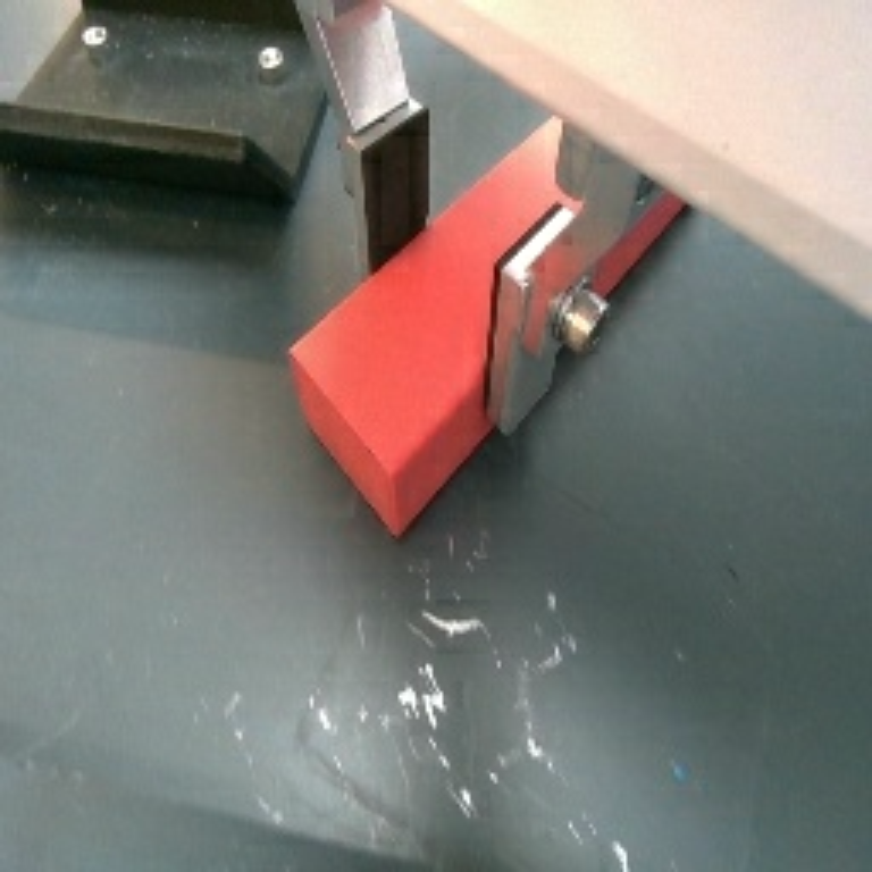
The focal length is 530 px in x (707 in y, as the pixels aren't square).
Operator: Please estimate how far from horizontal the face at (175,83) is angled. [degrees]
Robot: Roughly 1 degree.
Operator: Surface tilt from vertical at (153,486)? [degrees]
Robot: Roughly 90 degrees.
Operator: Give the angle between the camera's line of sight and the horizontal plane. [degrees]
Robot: Roughly 58 degrees.
